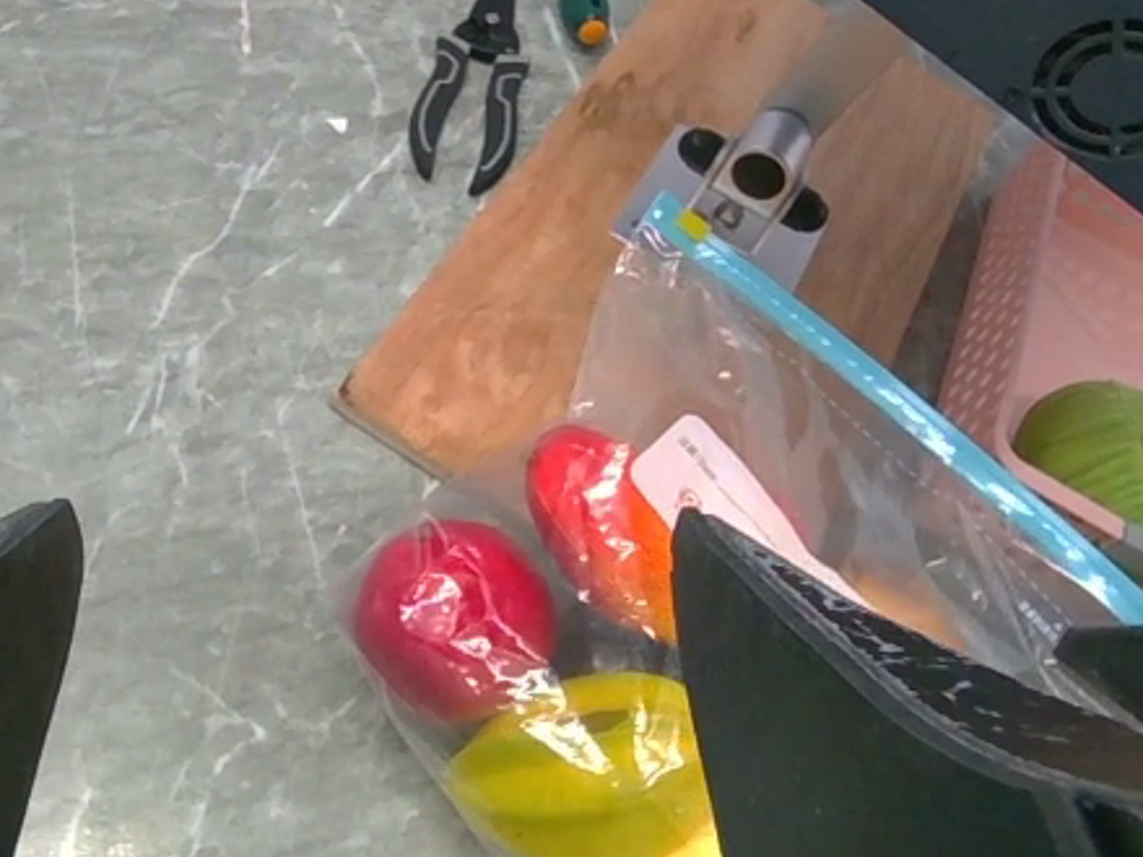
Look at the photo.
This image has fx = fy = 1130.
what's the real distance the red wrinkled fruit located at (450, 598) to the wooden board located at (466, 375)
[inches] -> 5.9
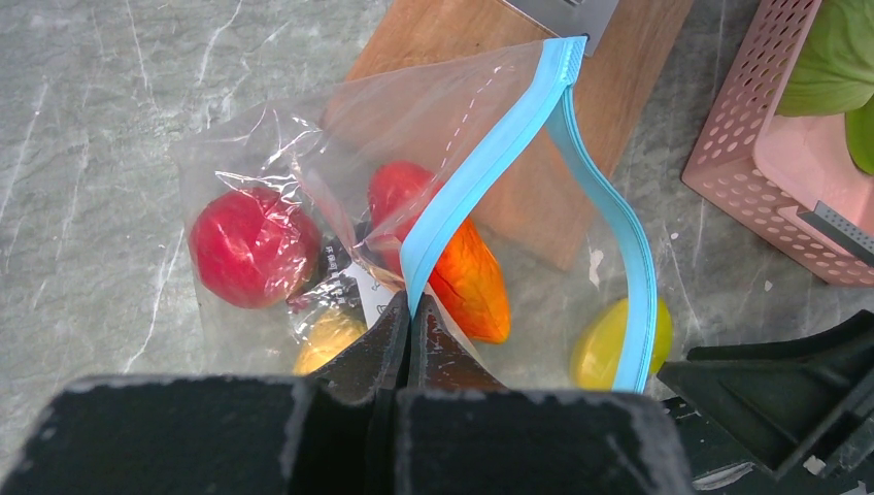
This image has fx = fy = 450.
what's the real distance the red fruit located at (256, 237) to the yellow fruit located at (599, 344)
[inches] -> 9.5
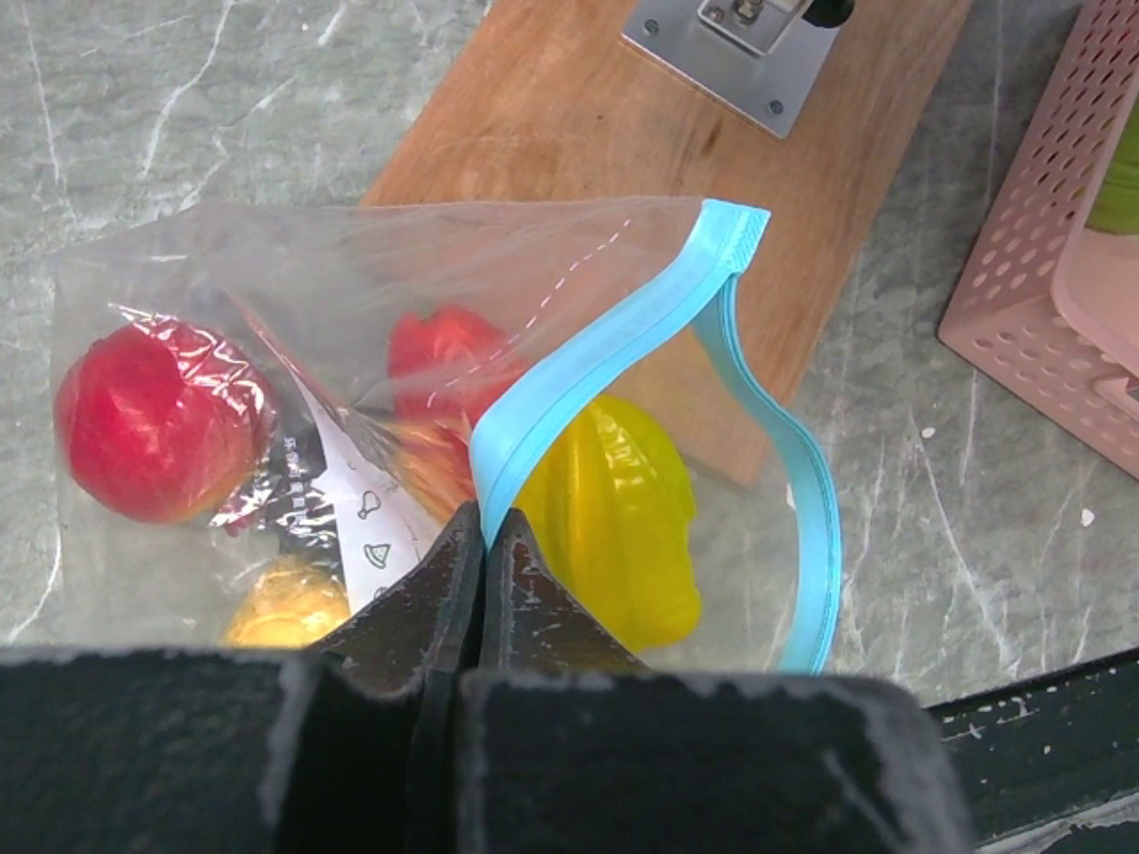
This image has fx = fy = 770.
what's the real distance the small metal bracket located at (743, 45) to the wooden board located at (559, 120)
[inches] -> 4.3
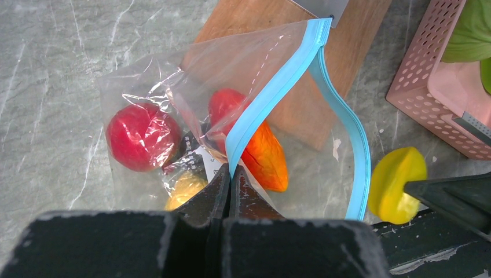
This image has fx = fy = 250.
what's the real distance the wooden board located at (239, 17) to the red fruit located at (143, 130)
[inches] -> 8.0
